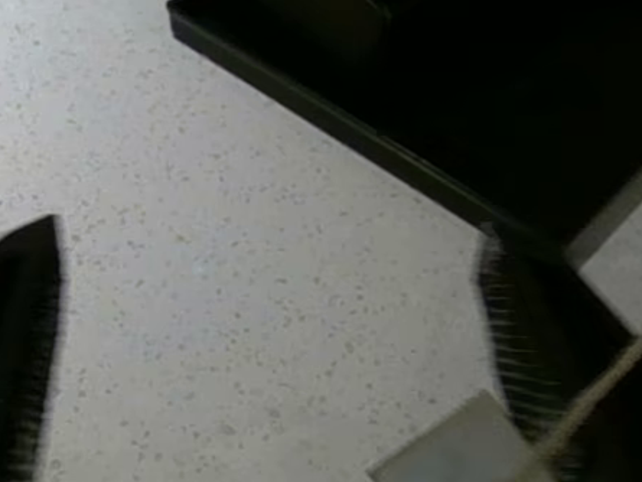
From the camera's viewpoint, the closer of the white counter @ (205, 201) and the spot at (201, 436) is the spot at (201, 436).
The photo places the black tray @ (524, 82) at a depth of 526 mm.
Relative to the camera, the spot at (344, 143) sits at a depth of 477 mm.
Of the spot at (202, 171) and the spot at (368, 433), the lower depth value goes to the spot at (368, 433).
